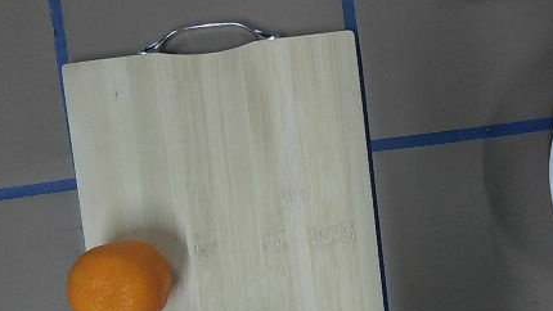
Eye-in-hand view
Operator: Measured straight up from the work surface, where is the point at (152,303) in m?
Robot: Its height is 0.064 m.
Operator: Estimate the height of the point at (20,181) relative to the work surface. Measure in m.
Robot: Its height is 0.000 m.
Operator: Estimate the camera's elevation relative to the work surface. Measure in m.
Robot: It's 0.498 m up.
